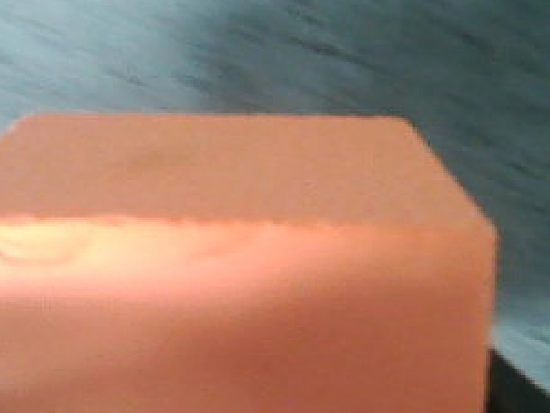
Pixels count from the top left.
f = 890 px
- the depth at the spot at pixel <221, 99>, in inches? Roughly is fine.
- It's about 8 in away.
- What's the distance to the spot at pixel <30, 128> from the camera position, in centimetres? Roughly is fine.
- 12 cm or so.
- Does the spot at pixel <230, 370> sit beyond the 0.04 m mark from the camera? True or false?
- true
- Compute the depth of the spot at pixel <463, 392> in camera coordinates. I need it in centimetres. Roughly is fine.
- It's roughly 9 cm from the lens.
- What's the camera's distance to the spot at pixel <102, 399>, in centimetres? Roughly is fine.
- The camera is 9 cm from the spot at pixel <102, 399>.
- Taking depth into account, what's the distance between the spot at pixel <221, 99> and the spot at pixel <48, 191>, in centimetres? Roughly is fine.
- It comes to 10 cm.
